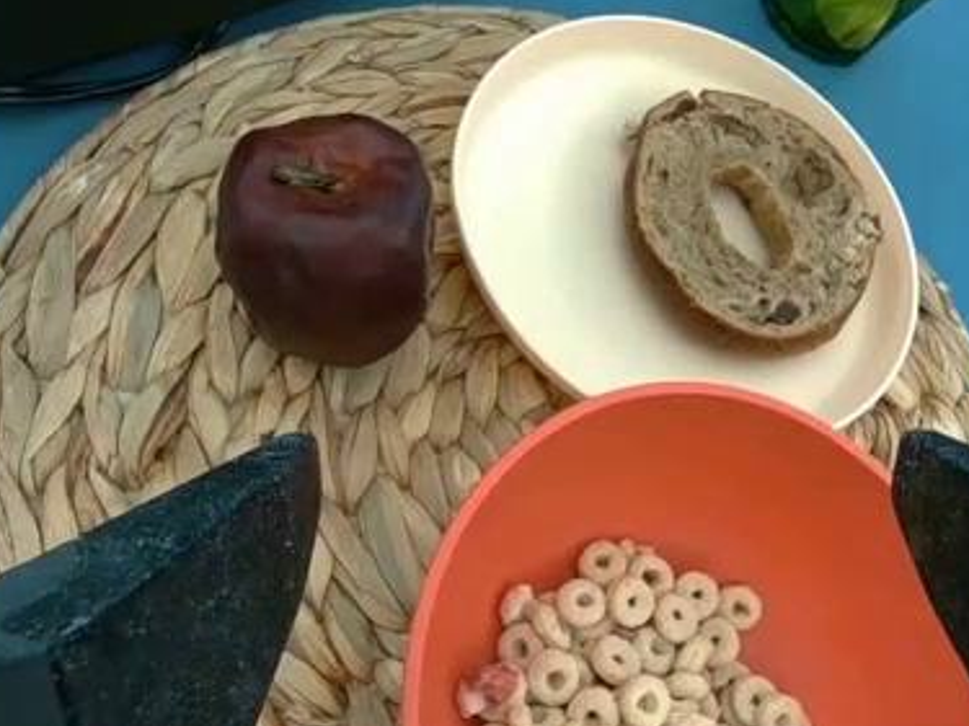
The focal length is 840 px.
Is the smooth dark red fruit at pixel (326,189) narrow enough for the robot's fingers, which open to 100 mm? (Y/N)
Y

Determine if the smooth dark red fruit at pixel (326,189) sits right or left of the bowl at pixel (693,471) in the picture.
left

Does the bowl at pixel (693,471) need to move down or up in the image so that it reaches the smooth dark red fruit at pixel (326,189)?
up

